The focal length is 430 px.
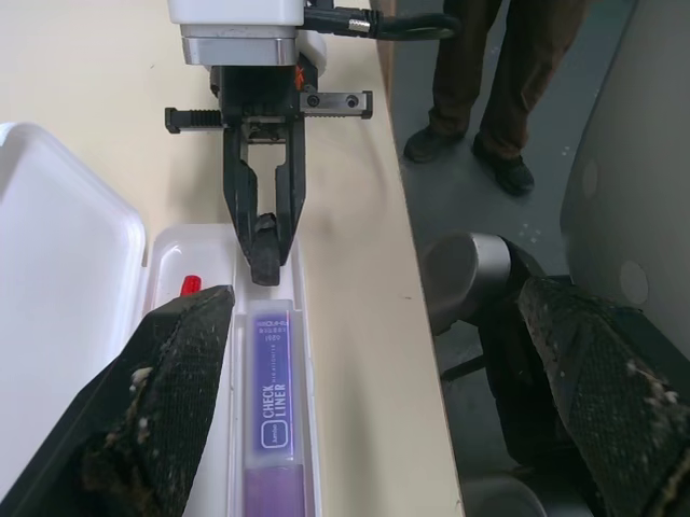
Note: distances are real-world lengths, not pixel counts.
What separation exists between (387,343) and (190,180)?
0.572 feet

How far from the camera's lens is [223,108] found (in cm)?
19.1

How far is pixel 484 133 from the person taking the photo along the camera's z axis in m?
1.227

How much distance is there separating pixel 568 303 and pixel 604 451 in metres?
0.027

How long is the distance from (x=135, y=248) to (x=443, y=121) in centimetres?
116.4

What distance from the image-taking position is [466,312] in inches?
17.06

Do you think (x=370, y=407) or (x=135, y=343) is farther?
(x=370, y=407)

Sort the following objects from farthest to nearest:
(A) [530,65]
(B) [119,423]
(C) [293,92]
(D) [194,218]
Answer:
(A) [530,65] → (D) [194,218] → (C) [293,92] → (B) [119,423]

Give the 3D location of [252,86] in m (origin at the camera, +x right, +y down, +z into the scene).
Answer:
(-0.042, -0.079, 0.189)

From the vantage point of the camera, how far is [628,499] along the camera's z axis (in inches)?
2.57

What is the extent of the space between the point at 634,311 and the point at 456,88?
1.212 metres

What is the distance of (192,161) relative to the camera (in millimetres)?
303

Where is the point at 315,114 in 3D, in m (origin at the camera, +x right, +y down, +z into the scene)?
(-0.015, -0.073, 0.209)

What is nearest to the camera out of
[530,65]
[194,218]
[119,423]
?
[119,423]

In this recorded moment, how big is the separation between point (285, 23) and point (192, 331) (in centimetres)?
10.9

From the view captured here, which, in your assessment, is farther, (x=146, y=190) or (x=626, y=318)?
(x=146, y=190)

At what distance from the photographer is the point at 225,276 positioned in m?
0.247

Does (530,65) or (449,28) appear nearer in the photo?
(449,28)

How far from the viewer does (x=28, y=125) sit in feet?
0.565

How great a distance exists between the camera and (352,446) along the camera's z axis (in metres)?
0.214

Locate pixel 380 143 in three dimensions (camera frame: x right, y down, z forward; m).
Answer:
(0.026, -0.092, 0.329)

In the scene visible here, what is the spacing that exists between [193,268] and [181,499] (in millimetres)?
195

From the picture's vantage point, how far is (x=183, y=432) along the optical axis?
7.0 centimetres
